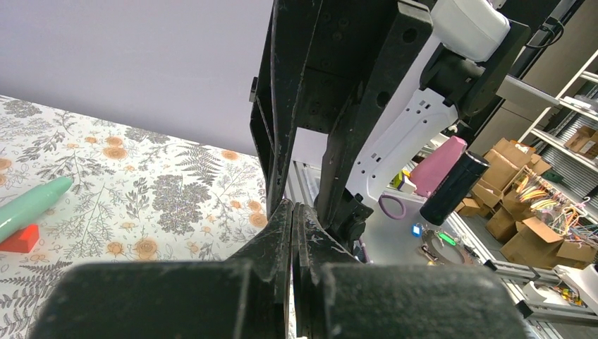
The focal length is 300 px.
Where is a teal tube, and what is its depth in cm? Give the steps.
Location: (21, 211)
Opposite edges: (24, 193), (39, 216)
Span in the image = √((39 - 24)² + (216 - 193)²) = 27 px
Real span ≈ 3.4 cm
Distance = focal length × real span / span in the image = 300 × 3.4 / 27 = 37.8 cm
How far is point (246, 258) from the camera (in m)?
0.079
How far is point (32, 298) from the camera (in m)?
0.332
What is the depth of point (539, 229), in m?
2.461
